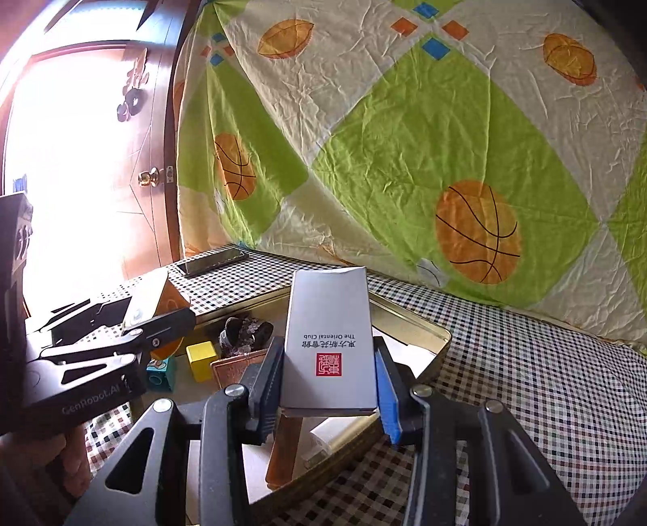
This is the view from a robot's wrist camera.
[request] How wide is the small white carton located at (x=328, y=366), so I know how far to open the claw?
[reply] Roughly 3.9 cm.
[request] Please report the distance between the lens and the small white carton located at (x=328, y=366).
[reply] Roughly 10.2 cm.
